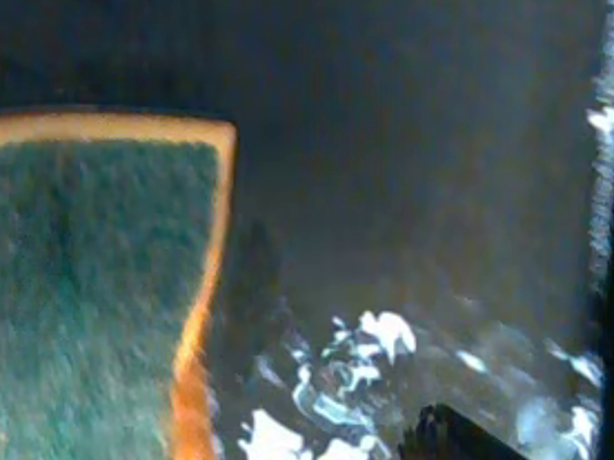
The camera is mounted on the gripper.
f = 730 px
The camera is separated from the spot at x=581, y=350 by 164 millimetres.
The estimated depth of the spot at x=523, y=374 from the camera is 162 millimetres.
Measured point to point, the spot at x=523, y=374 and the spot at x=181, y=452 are 78 millimetres apart.
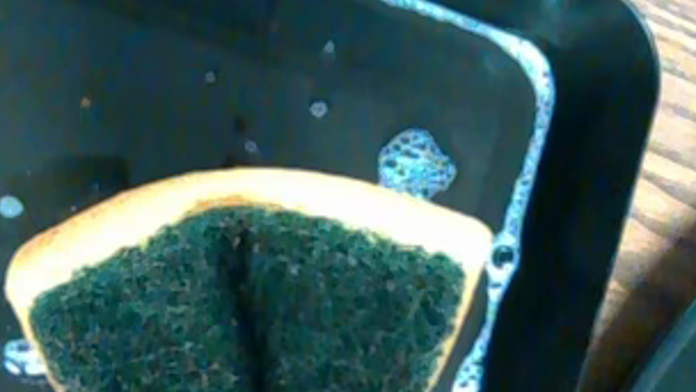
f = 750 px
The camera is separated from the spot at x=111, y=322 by 78 millimetres.
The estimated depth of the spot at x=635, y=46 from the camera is 208 millimetres.
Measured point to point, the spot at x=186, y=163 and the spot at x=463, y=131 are 84 millimetres apart.
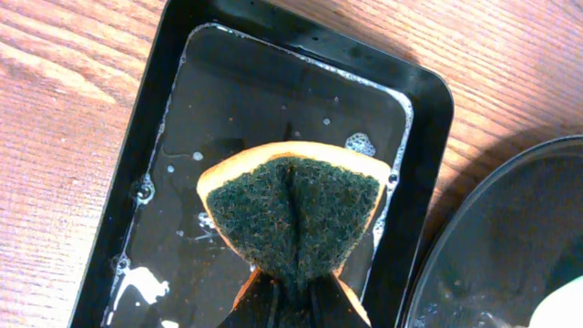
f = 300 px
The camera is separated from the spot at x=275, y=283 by 75 millimetres.
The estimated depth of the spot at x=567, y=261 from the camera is 276 millimetres.
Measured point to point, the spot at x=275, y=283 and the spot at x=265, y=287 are 6 millimetres apart.
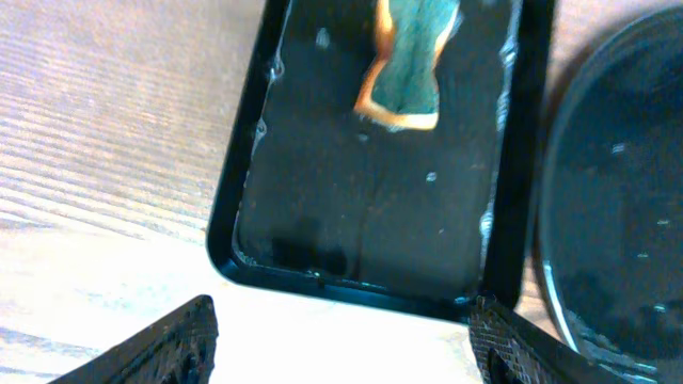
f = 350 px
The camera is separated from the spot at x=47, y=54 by 221 millimetres.
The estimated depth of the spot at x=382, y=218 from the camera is 237 millimetres.
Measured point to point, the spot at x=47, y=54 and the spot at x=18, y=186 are 86 millimetres apart.
